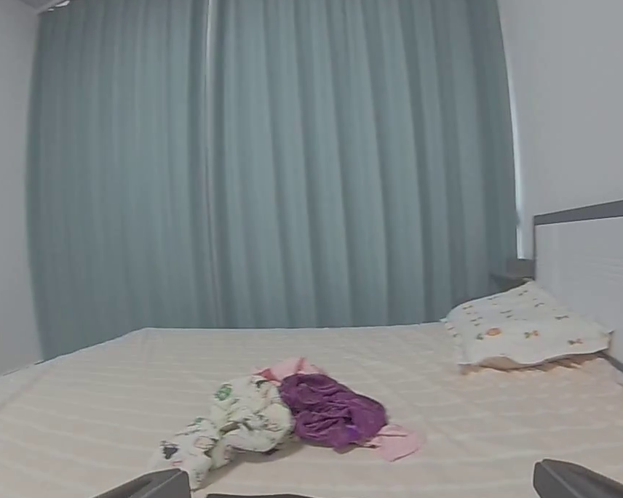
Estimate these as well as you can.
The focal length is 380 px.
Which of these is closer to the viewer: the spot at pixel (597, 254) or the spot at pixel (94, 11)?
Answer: the spot at pixel (597, 254)
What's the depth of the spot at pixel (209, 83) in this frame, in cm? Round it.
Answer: 217 centimeters
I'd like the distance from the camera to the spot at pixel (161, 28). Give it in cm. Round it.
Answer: 225 centimeters
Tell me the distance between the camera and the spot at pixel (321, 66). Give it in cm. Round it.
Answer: 201 centimeters
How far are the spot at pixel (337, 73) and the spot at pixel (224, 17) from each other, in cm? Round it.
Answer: 83 centimeters
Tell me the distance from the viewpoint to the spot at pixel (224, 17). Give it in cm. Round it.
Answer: 214 centimeters
